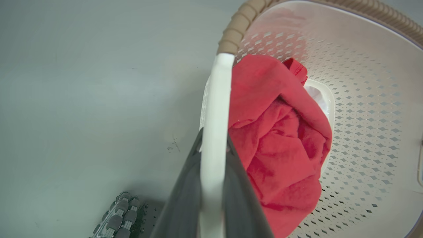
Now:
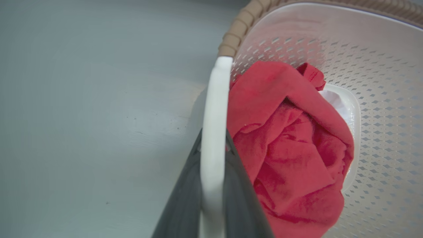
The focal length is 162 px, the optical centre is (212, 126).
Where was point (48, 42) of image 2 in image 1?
out of view
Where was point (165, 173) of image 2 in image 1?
[158, 58]
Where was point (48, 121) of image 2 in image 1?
[79, 13]
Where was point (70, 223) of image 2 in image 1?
[93, 86]
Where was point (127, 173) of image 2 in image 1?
[133, 55]
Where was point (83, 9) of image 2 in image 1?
out of view
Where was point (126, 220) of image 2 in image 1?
[132, 87]
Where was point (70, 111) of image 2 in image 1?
[94, 8]
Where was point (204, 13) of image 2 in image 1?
out of view
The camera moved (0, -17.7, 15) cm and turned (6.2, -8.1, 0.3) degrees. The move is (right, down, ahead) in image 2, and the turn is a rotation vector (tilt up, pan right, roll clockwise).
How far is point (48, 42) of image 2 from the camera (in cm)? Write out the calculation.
In image 1: out of view, so can't triangulate
Depth by eye ≈ 19.6 cm
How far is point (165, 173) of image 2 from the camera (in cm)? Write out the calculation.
In image 1: (158, 58)
Lens distortion: small
With the camera's turn undone = (158, 58) rotated by (-6.2, 8.1, -0.3) degrees = (184, 80)
Shift in y = 80 - 173 = -93 px
Pixels from centre = 80 - 126 = -46 px
Depth = (focal length · move down - pixels from centre · move ahead) / shift = (162 · (-17.7) - (-46) · 15) / (-93) = (-2867.4 - (-690)) / (-93) = -2177.4 / (-93) = 23.4 cm
